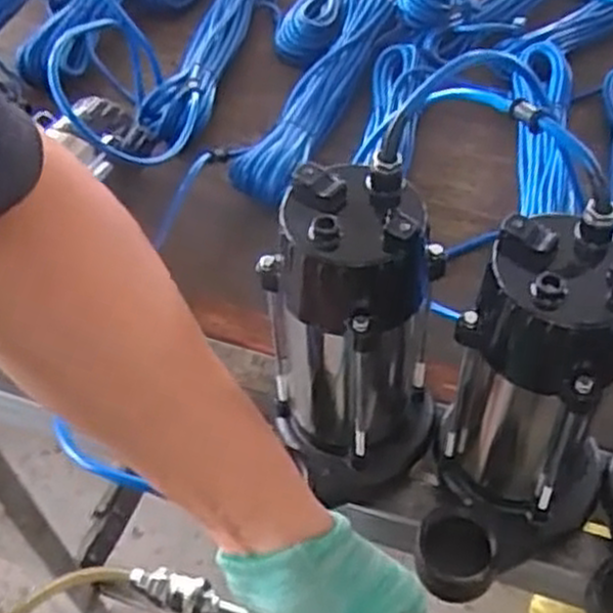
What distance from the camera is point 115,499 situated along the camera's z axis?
4.161 feet

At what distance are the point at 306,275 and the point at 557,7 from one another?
67.5cm

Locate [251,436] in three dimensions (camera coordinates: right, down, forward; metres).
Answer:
(-0.027, 0.066, 0.424)

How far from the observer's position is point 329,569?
1.419 feet

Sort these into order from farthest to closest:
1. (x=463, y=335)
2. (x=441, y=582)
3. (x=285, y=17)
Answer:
1. (x=285, y=17)
2. (x=441, y=582)
3. (x=463, y=335)

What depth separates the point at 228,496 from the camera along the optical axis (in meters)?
0.429

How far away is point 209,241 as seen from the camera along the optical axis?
79.1cm

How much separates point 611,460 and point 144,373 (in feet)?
1.167

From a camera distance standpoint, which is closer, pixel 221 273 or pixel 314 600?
pixel 314 600

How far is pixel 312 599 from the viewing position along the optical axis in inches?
16.82

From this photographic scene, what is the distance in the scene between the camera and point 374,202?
0.467 meters

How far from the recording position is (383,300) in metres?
0.454

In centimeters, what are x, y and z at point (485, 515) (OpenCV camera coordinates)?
(12.4, 14.2, 55.2)

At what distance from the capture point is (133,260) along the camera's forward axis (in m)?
0.409

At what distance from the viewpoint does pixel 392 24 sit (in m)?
0.879

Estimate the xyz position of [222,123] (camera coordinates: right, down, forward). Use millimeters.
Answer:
(-91, -202, 875)

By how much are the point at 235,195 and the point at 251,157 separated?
0.041 m

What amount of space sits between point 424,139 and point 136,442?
1.663 feet

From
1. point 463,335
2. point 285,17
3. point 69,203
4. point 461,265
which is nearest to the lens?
point 69,203

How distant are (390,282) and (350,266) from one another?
0.080ft

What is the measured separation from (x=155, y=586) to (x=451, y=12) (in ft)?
2.170

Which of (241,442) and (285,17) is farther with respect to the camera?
(285,17)

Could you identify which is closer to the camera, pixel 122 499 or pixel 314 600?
pixel 314 600
